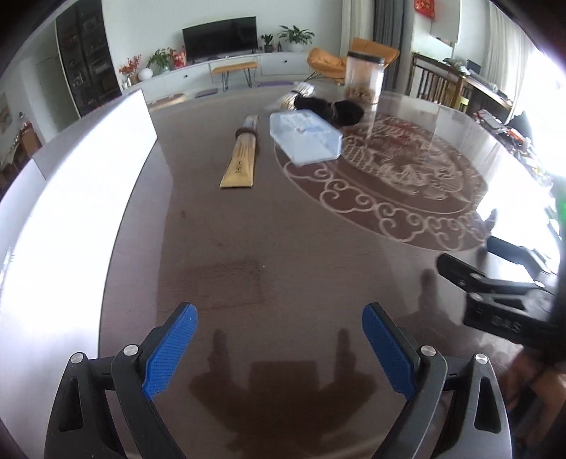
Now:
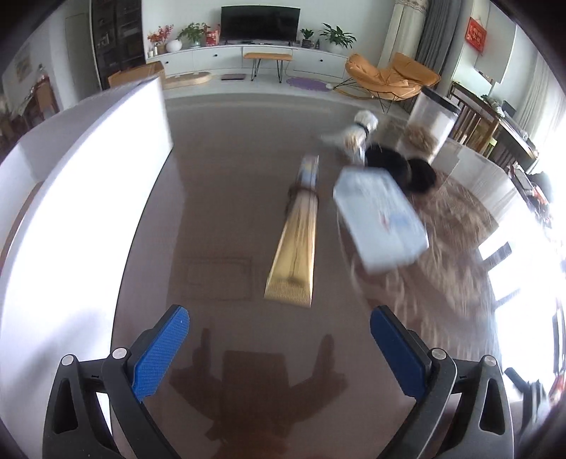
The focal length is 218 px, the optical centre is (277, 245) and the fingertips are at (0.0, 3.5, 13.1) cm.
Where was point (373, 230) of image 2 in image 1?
[292, 138]
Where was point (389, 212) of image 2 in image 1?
[304, 126]
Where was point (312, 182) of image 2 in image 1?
[252, 127]
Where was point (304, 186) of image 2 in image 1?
[245, 129]
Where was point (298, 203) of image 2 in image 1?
[240, 139]
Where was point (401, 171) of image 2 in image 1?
[324, 109]
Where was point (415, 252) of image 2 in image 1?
[327, 142]
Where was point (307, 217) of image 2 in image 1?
[246, 145]
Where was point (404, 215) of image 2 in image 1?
[317, 126]
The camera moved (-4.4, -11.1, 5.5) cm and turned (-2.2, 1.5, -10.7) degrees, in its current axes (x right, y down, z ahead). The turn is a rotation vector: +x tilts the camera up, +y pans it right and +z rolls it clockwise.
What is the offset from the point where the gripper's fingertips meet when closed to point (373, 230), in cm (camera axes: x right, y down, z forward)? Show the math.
Match in image 1: (292, 138)
Lens distortion: too large to triangulate
Depth ≈ 16.5 cm
Right of the camera ≈ 7.8 cm
Down from the camera ≈ -1.2 cm
Offset = (right, down, depth) − fingertips = (7.8, -1.2, 16.5) − (0.0, 3.5, 13.1) = (7.8, -4.7, 3.4) cm
Would the fingertips close on that exact spot? no
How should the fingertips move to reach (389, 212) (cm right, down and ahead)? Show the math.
Match in image 1: (304, 126)
Lens distortion: too large to triangulate
Depth ≈ 16.6 cm
Right of the camera ≈ 9.4 cm
Down from the camera ≈ -2.8 cm
Offset = (right, down, depth) − fingertips = (9.4, -2.8, 16.6) − (0.0, 3.5, 13.1) = (9.4, -6.3, 3.5) cm
Would the fingertips close on that exact spot? no
